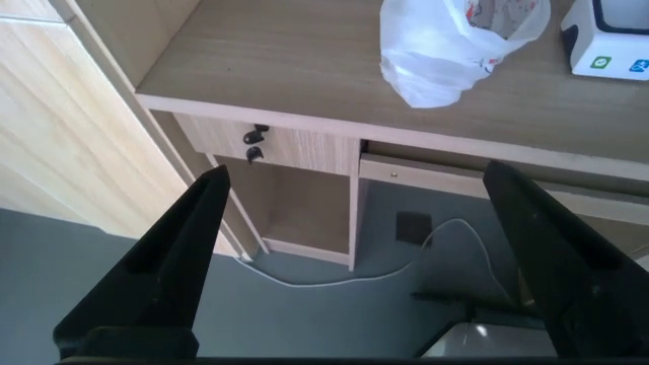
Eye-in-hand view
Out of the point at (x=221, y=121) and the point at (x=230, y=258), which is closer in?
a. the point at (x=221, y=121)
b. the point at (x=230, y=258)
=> a
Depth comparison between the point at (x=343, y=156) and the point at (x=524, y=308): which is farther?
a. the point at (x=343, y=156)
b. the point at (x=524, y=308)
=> b
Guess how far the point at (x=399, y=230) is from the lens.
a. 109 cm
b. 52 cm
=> a
